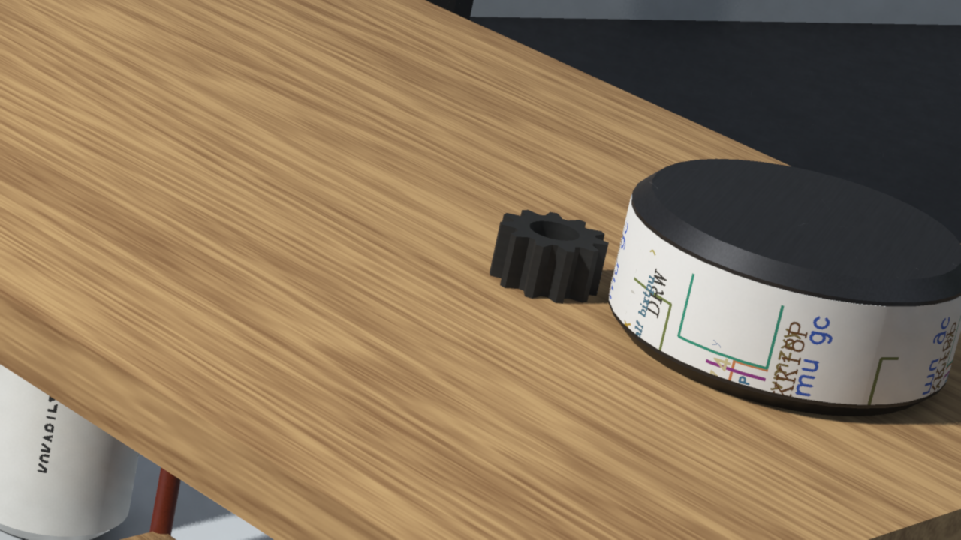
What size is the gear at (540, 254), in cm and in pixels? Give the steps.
Real span ≈ 2.7 cm
Edges: (495, 245), (602, 268)
Span in the image = √((602 - 495)² + (268 - 245)²) = 109 px
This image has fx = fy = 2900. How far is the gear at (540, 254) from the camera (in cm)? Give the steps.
Depth = focal length × real span / span in the image = 2900 × 2.7 / 109 = 71.8 cm
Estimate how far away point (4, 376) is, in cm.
106.2
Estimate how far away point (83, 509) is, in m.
1.077
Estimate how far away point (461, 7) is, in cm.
358.4
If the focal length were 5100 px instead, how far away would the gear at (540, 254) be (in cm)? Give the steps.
Depth = focal length × real span / span in the image = 5100 × 2.7 / 109 = 126.3 cm
